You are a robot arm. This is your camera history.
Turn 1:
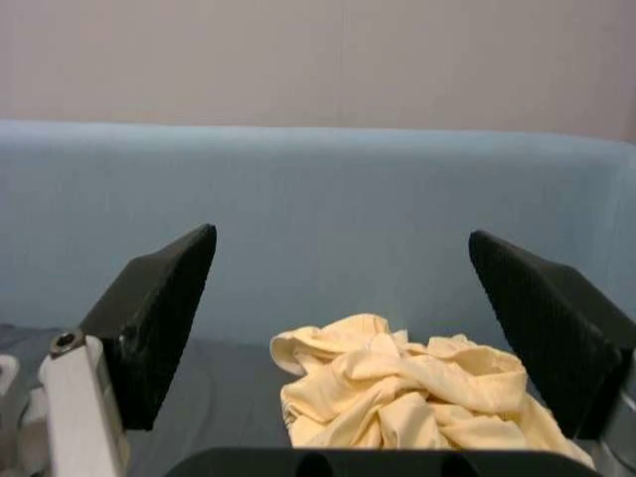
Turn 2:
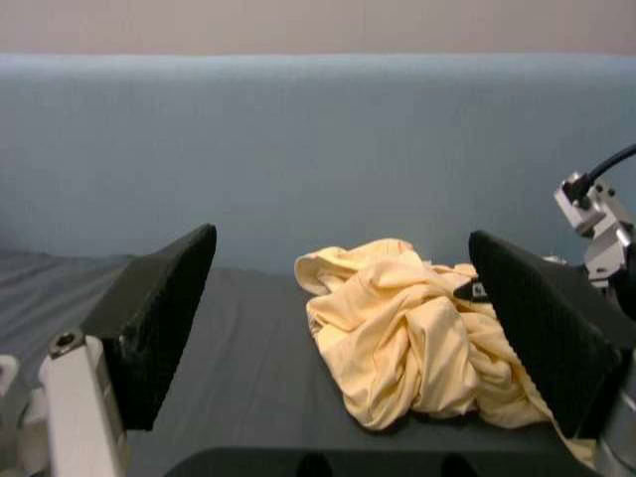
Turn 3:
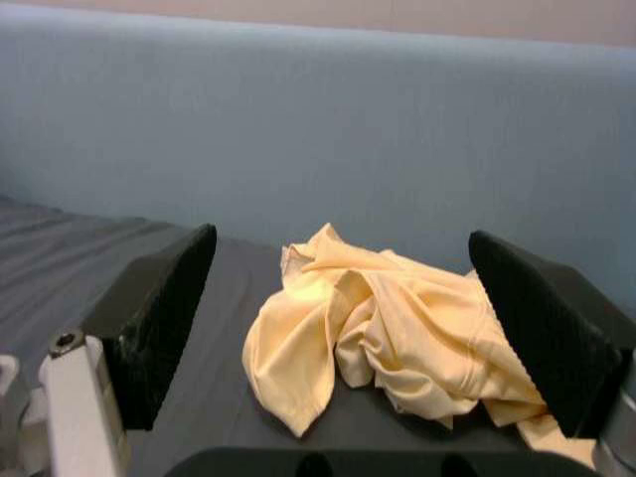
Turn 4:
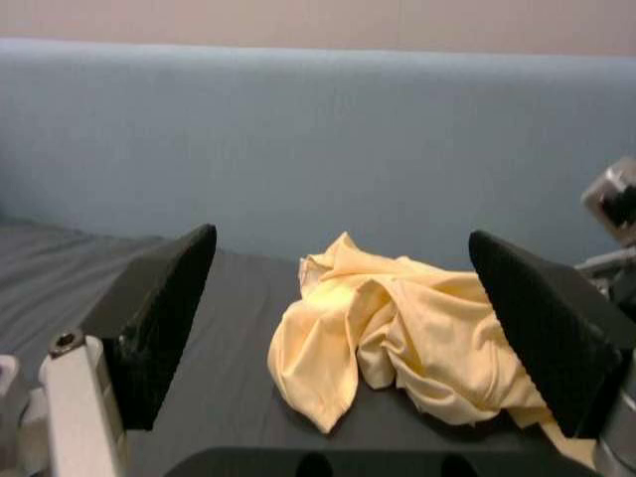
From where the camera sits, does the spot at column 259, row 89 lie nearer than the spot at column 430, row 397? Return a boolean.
False
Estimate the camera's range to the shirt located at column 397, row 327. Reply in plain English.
The shirt located at column 397, row 327 is at a depth of 14.2 inches.
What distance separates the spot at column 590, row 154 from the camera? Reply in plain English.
From the viewpoint of this photo, the spot at column 590, row 154 is 25.2 inches away.
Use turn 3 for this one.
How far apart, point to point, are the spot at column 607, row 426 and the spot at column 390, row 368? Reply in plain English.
The estimated distance from the spot at column 390, row 368 to the spot at column 607, row 426 is 10.9 inches.
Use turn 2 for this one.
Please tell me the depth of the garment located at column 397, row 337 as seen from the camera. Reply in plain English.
The scene depth at the garment located at column 397, row 337 is 16.0 inches.
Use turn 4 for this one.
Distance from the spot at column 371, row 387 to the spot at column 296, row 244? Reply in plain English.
distance from the spot at column 296, row 244 to the spot at column 371, row 387 is roughly 16.2 inches
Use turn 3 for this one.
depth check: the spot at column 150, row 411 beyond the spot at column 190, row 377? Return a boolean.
False
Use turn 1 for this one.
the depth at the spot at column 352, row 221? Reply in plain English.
As far as I can tell, the spot at column 352, row 221 is 28.1 inches from the camera.
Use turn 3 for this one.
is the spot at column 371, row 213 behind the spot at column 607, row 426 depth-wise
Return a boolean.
True
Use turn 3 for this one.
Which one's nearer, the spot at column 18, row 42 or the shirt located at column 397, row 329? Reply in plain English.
Between the spot at column 18, row 42 and the shirt located at column 397, row 329, the one closer to the camera is the shirt located at column 397, row 329.
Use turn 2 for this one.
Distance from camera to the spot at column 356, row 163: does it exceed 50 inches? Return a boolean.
False
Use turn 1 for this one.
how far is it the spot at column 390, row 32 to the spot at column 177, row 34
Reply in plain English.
The straight-line distance between the spot at column 390, row 32 and the spot at column 177, row 34 is 20.4 inches.
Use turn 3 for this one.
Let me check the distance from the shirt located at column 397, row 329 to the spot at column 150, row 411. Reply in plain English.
As the crow flies, the shirt located at column 397, row 329 to the spot at column 150, row 411 is 11.4 inches.
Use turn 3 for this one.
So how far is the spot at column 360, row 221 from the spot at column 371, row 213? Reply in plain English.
The distance separating the spot at column 360, row 221 and the spot at column 371, row 213 is roughly 1.1 inches.
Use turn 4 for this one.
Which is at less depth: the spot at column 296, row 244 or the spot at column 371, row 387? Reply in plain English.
Of the spot at column 296, row 244 and the spot at column 371, row 387, the one in front from the camera's view is the spot at column 371, row 387.
